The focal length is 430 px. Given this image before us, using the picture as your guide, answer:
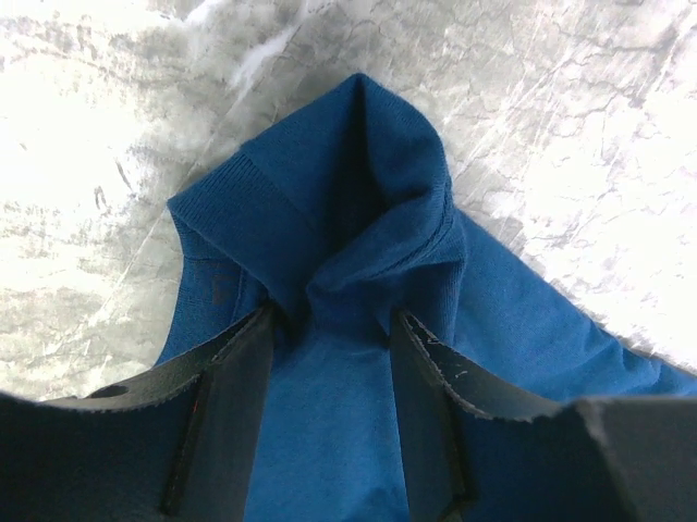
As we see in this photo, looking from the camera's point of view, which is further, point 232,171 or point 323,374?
point 323,374

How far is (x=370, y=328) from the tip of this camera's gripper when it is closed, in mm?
18

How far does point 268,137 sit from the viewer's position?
0.115 metres

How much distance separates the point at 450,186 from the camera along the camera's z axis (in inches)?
5.30

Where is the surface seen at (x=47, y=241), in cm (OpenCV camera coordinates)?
(-8.4, -0.6, 11.8)

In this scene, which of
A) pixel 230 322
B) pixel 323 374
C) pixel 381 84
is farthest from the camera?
pixel 323 374

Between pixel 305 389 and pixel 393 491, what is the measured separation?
9.5cm

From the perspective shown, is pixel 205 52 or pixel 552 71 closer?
pixel 205 52

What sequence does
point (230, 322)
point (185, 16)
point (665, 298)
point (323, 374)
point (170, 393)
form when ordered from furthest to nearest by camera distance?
point (665, 298), point (323, 374), point (230, 322), point (185, 16), point (170, 393)

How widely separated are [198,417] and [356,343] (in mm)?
87

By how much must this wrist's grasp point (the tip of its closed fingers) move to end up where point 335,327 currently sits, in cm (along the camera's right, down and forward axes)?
(0.2, 0.5, 0.3)

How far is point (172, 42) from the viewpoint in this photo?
101 mm

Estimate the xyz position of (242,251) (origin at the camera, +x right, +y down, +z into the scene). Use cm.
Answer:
(-3.2, -0.4, 12.9)

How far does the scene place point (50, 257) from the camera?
0.121m

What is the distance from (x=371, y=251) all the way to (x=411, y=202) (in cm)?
2.0

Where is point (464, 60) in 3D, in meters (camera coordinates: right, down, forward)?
(0.034, -0.059, 0.122)

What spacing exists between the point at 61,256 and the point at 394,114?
103mm

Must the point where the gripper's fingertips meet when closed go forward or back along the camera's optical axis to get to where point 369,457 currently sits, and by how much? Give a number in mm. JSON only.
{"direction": "forward", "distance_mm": 53}

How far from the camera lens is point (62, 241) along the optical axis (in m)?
0.119

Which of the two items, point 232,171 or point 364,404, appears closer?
point 232,171

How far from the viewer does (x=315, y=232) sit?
0.134 meters

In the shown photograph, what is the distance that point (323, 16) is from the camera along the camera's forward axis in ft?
0.351

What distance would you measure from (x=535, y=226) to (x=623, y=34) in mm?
67

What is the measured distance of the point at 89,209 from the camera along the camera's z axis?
117 millimetres

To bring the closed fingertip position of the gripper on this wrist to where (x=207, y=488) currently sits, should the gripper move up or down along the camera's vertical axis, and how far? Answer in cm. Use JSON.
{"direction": "down", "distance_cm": 2.7}

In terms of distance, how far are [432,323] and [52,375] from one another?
13.2 cm

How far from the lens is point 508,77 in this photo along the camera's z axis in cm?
12.9
